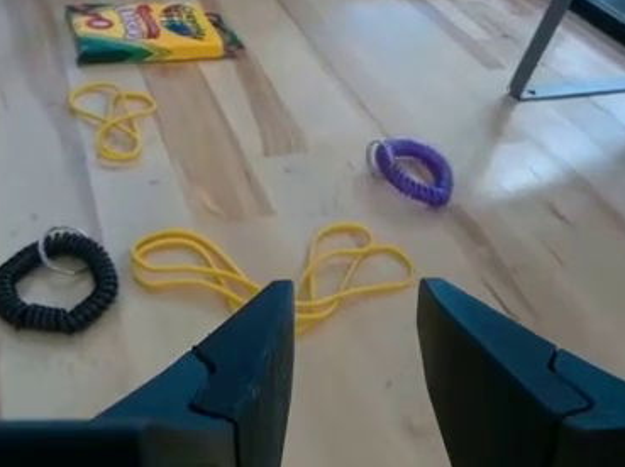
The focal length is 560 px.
[request] In gripper coordinates, how is the yellow-and-green crayon box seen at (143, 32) offset from the fingertips (millimeters)?
[reply] The yellow-and-green crayon box is 132 mm to the left, 41 mm up and 310 mm forward.
[request] Is the purple coil seen at (388, 151) leftward or rightward of the gripper?
[reply] Pretty sure it's right.
[request] My fingers vs the black coil seen at (26, 315): how far apart, left to right (millimeters)?
[reply] It comes to 124 mm to the left.
